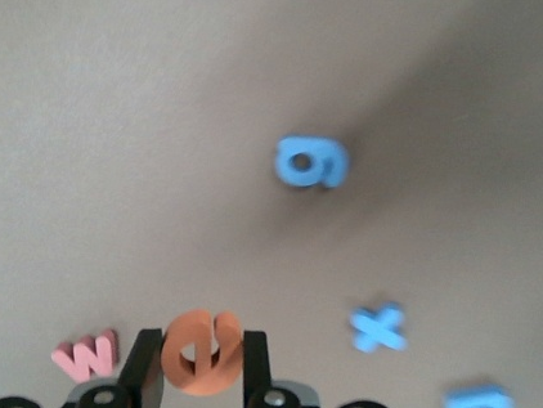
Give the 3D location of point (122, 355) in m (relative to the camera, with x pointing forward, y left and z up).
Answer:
(0.282, 0.085, -0.086)

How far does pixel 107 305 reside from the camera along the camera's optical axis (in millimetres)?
272

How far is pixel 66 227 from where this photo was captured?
0.258m

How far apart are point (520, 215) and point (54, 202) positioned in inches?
9.45

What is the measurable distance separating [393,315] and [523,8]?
0.162 meters

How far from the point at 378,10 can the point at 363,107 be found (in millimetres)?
45

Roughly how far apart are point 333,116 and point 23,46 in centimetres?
15.4

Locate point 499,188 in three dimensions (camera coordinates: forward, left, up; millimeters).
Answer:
(257, -114, 8)

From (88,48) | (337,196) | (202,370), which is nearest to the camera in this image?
(202,370)

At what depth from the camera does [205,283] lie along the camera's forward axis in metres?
0.269

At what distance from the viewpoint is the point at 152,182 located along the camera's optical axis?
251 mm

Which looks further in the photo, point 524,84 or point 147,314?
point 147,314

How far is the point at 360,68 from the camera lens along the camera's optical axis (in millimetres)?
237

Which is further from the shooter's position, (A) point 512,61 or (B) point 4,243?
(B) point 4,243

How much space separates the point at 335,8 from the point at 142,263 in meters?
0.161

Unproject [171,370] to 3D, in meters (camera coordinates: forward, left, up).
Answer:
(0.151, 0.030, -0.050)

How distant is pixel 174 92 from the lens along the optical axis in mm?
238

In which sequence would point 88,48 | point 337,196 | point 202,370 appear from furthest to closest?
point 337,196 > point 88,48 > point 202,370

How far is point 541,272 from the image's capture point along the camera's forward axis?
0.272 metres

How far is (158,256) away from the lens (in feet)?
0.866

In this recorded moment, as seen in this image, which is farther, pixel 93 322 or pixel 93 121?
pixel 93 322

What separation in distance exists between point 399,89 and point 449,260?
0.310ft

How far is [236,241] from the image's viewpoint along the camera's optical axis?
0.262 meters
